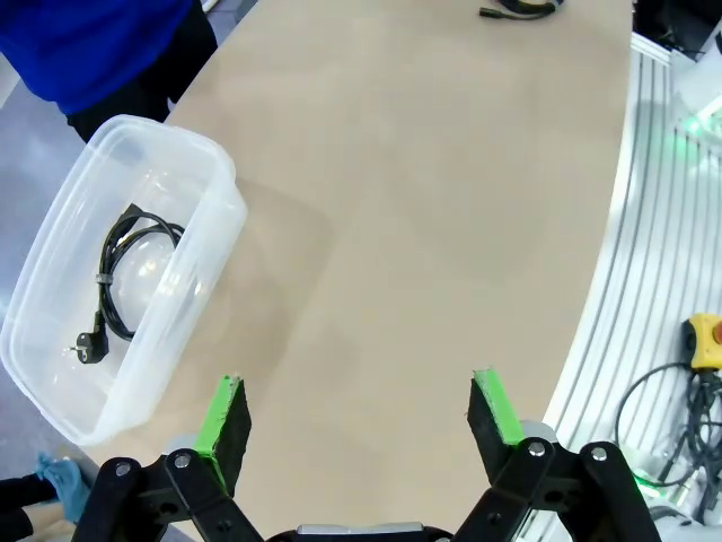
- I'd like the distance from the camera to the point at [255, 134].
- 49.1 centimeters
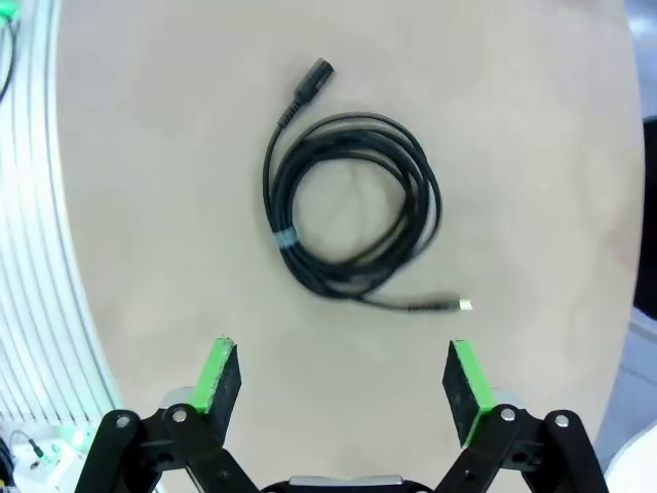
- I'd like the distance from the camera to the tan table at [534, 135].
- 29.0 centimeters
